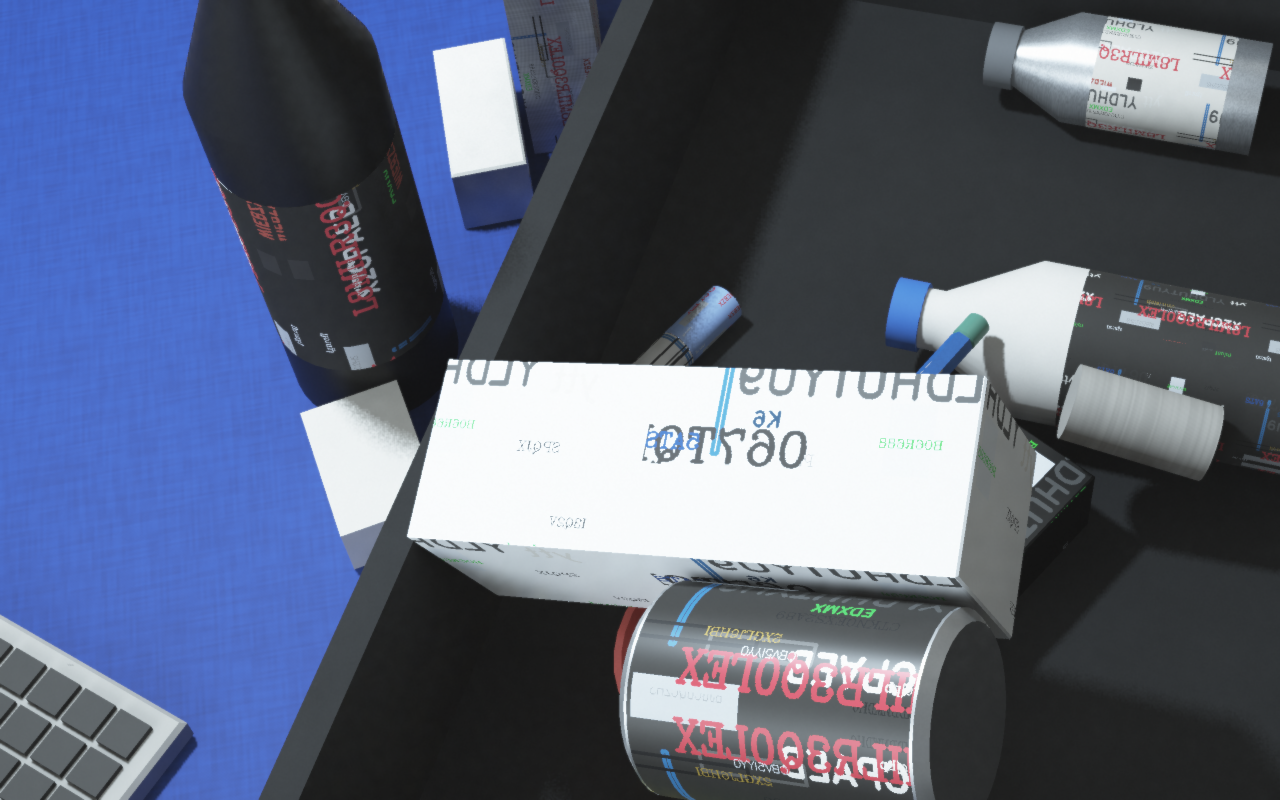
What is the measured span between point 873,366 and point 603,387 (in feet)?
0.71

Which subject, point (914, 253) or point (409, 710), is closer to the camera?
point (409, 710)

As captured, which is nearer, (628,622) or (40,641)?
(628,622)

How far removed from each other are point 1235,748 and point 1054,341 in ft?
0.57

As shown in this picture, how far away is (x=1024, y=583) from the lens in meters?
0.84

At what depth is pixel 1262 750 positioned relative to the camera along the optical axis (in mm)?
799

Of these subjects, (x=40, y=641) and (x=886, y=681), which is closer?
(x=886, y=681)

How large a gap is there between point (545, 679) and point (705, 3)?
333 millimetres

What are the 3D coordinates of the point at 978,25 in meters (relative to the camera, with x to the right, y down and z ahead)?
(0.167, -0.184, 1.025)

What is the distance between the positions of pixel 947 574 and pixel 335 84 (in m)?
0.30

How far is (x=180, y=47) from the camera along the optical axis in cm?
107.4

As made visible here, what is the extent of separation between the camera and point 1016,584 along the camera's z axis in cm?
71.8

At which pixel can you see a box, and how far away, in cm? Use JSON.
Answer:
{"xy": [726, 483], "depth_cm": 70.0}

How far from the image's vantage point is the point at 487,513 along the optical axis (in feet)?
2.41

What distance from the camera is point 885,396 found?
0.69 meters

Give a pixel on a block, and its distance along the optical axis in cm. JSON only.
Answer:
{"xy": [483, 133], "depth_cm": 96.7}

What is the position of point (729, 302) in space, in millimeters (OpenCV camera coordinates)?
(40, -43, 923)

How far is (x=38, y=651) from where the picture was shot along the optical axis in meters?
0.86

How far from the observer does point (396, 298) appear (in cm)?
87.1
